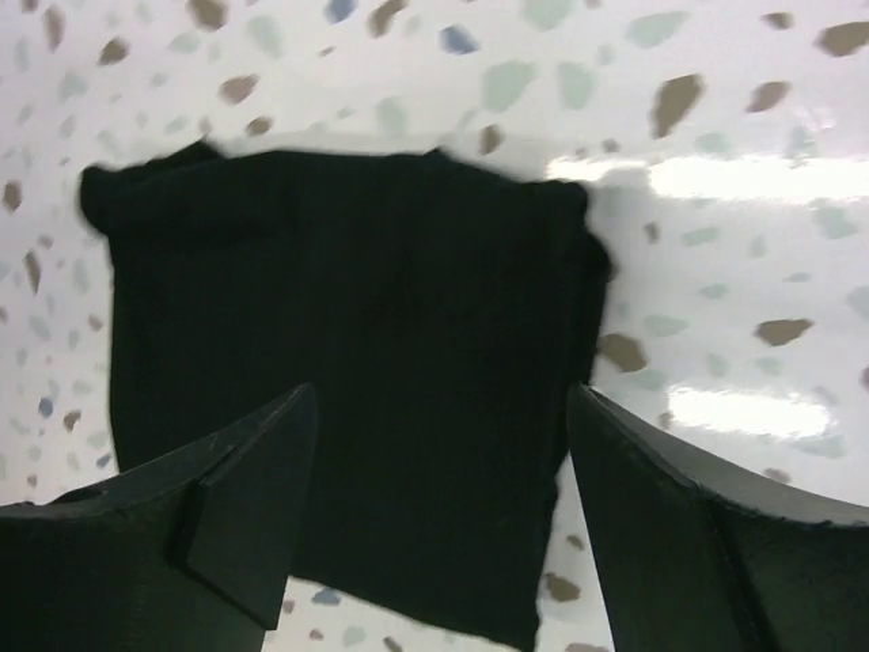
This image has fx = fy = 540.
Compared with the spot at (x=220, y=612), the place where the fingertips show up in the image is higher.
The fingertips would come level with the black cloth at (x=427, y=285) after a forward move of 4 inches.
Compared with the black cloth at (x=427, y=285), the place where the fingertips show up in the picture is lower.
